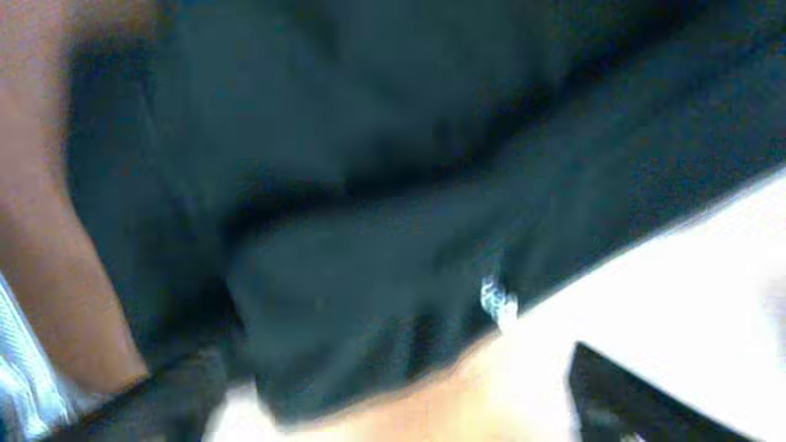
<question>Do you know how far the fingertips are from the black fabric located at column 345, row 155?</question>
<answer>5.8 inches.</answer>
